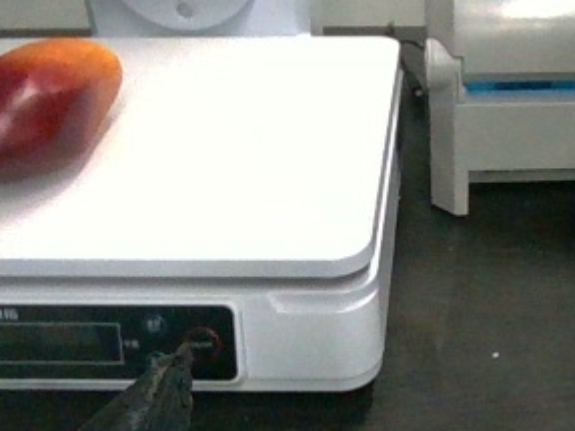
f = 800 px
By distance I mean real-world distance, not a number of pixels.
The straight-line distance between pixel (561, 129) and pixel (557, 253) is 3.1 in.
Between pixel (511, 329) and pixel (381, 259), the distance is 3.7 in.
The distance between the lens and pixel (353, 407) is 15.4 in.
